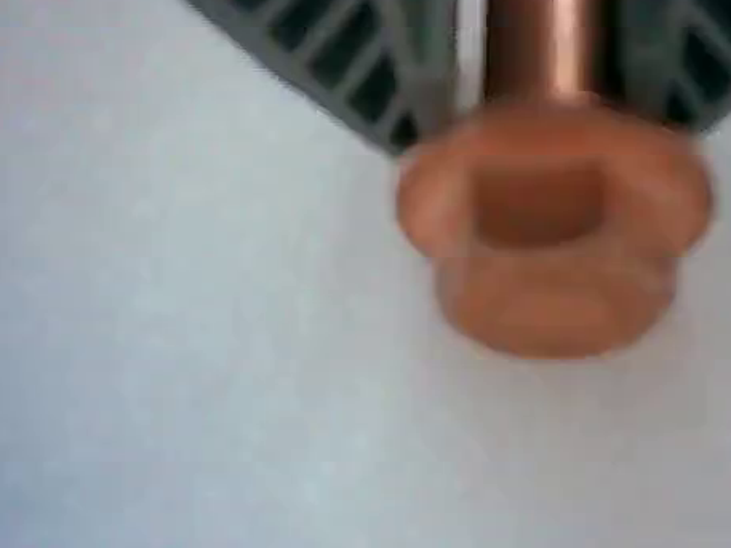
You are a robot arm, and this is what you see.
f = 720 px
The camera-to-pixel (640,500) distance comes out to 148 millimeters.
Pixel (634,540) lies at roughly 152 millimeters from the camera.
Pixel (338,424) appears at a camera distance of 144 millimeters.
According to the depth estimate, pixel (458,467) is 147 millimeters from the camera.
